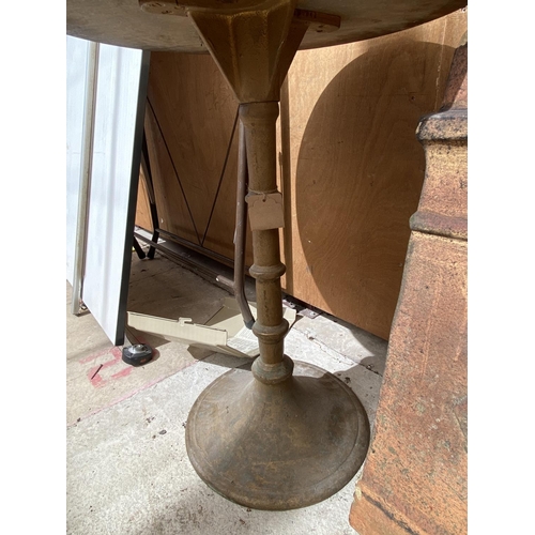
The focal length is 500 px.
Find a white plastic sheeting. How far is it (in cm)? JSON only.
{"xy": [108, 177], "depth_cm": 153.3}
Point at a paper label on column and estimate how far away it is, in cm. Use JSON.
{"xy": [265, 211], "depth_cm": 100.5}
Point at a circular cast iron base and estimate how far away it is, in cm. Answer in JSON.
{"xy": [278, 437], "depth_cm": 112.4}
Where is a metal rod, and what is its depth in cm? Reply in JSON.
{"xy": [86, 174], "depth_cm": 167.2}
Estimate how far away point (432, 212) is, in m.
0.806
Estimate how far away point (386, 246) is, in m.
1.349
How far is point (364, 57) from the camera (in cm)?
124.5
